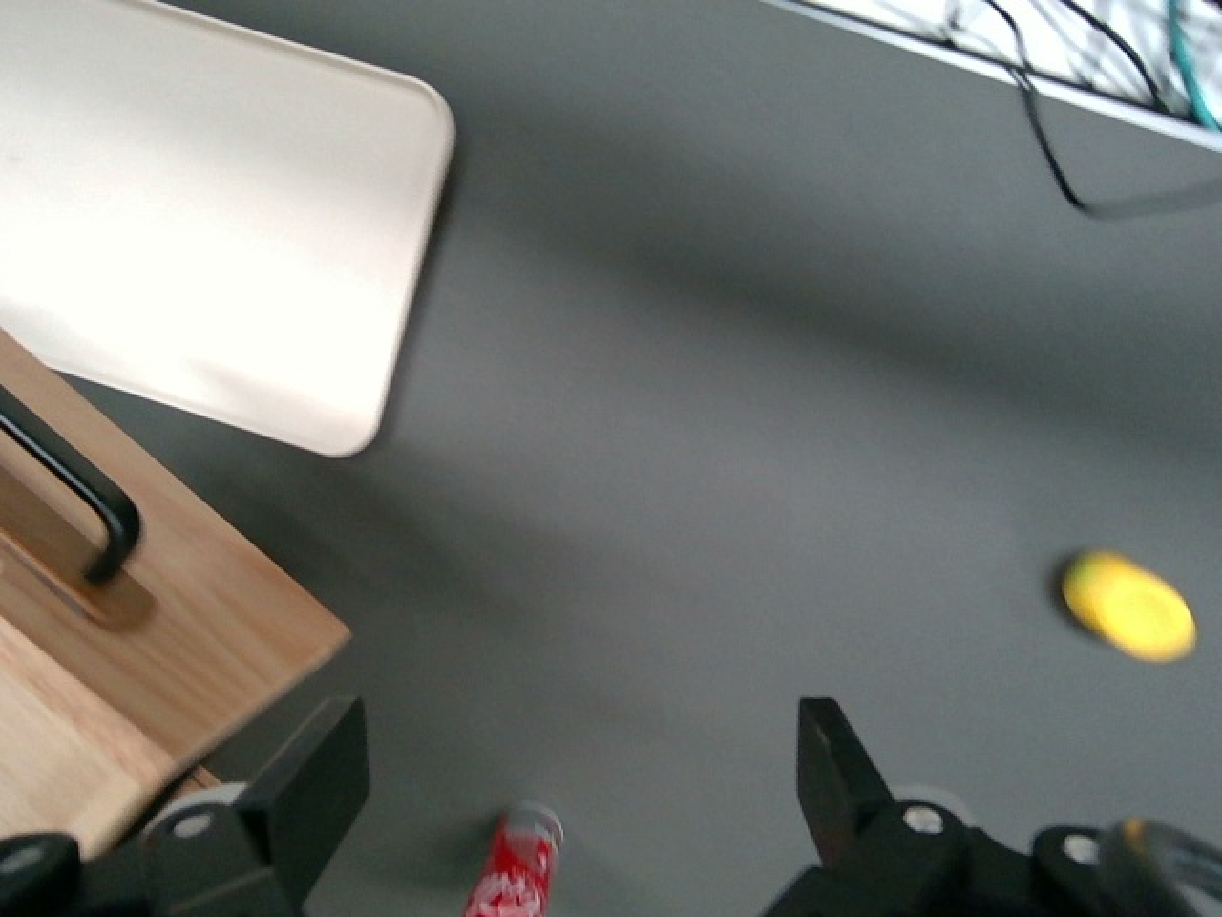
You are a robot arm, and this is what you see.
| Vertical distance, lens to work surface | 20.8 in |
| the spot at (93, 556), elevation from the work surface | 10.1 in |
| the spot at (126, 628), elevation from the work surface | 10.6 in |
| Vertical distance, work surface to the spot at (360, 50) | 0.0 in |
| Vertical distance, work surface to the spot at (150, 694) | 11.3 in |
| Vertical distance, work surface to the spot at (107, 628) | 10.8 in |
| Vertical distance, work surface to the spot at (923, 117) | 0.0 in |
